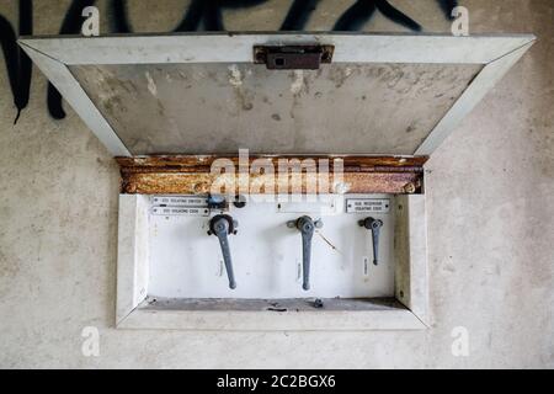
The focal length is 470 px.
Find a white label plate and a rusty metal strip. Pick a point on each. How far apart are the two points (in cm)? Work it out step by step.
White label plate: pixel (368, 206), depth ~ 75.8 cm
Rusty metal strip: pixel (209, 160), depth ~ 70.4 cm
Difference in the image plane ~ 25.6 cm
Depth difference = 75.8 - 70.4 = 5.4 cm
Straight-line distance = sqrt(difference in the image plane**2 + depth difference**2) = sqrt(25.6**2 + 5.4**2) = 26.2 cm
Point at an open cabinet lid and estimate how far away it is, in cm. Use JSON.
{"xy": [267, 96], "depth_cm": 58.4}
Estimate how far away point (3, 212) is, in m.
0.759
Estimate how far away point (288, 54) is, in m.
0.513
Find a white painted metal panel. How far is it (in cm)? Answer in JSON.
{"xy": [270, 256], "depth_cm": 75.7}
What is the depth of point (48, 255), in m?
0.754
